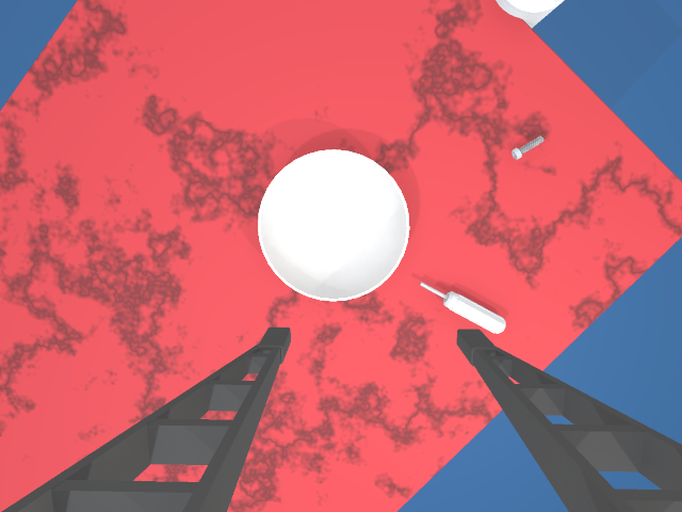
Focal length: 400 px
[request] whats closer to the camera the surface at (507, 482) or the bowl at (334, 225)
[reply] the bowl at (334, 225)
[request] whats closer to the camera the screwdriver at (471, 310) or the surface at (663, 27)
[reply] the screwdriver at (471, 310)
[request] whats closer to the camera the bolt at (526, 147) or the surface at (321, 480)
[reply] the bolt at (526, 147)
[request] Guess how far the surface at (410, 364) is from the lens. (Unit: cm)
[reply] 51.1 cm
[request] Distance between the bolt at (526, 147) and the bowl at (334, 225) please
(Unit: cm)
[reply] 23.8 cm
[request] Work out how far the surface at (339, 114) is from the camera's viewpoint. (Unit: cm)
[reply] 46.1 cm
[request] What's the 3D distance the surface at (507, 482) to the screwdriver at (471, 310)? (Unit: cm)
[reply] 103.4 cm
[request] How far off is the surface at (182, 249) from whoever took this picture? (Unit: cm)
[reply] 48.8 cm
